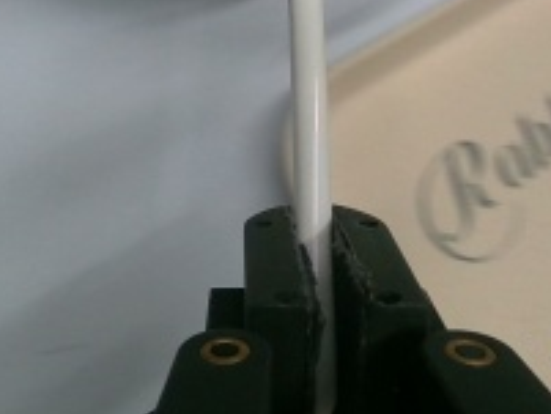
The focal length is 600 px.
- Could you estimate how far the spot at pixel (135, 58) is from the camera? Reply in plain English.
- That's 18.4 centimeters.
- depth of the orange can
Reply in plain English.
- I can't find the orange can in this picture.
